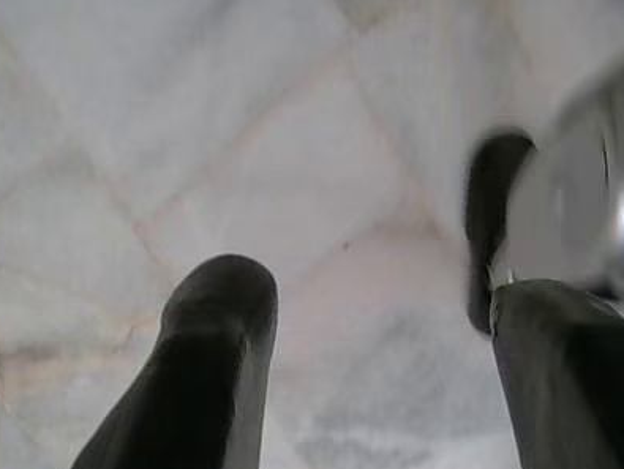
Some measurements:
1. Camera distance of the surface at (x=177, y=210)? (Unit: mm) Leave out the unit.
617
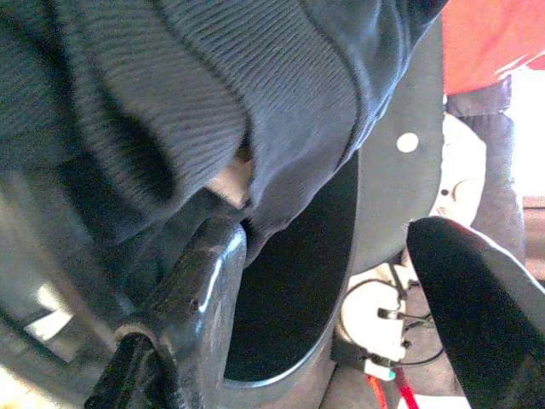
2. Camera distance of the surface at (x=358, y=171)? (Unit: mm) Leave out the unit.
351
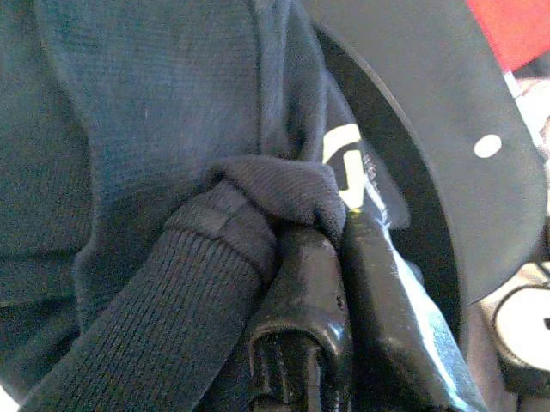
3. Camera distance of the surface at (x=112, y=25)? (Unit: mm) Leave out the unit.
86
